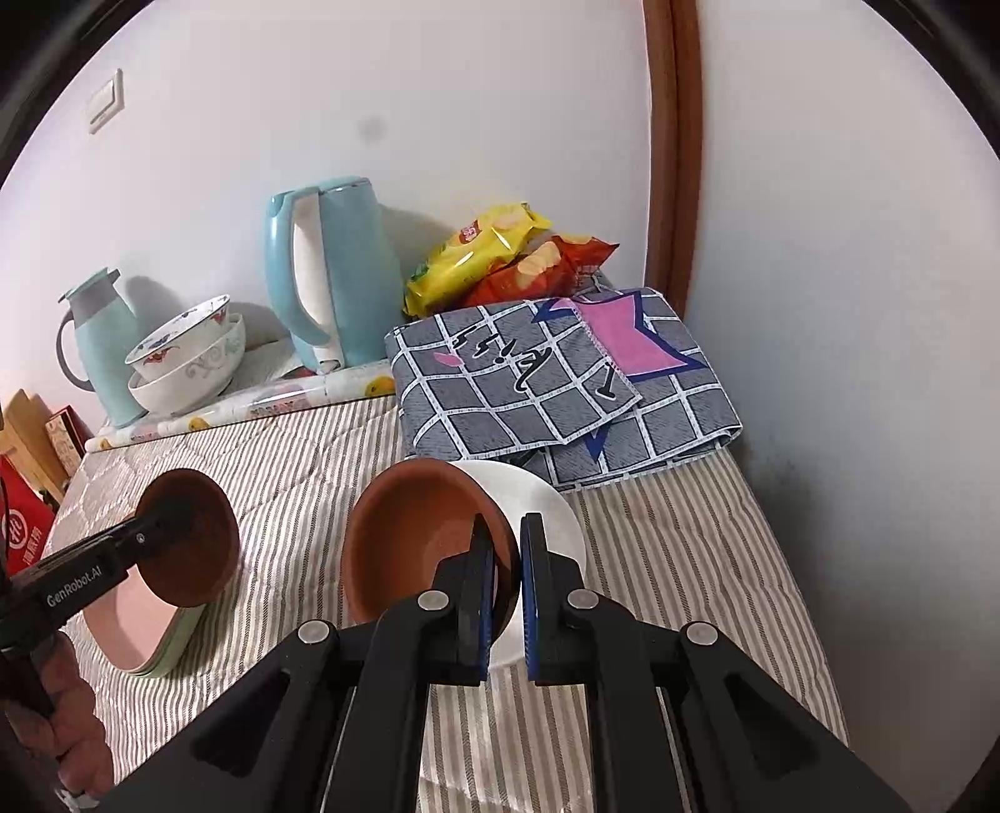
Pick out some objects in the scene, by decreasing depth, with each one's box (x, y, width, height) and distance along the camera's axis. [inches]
1. yellow snack bag: [404, 203, 147, 115], 14.8 in
2. white floral bowl: [128, 313, 118, 103], 12.9 in
3. red snack bag: [459, 235, 159, 72], 12.9 in
4. blue electric kettle: [264, 177, 140, 196], 12.9 in
5. gray checkered cloth: [386, 278, 356, 212], 12.1 in
6. white plate: [452, 460, 134, 209], 8.6 in

